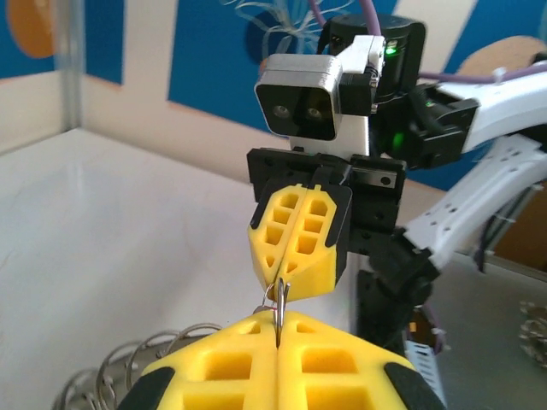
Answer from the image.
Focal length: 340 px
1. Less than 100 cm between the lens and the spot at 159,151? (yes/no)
yes
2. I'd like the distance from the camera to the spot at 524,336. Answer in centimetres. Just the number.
57.7
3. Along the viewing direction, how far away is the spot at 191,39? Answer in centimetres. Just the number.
70.5
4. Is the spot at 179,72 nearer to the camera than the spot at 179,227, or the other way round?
spot at 179,227
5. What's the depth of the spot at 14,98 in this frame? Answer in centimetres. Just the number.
68.1
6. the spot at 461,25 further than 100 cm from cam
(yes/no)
no
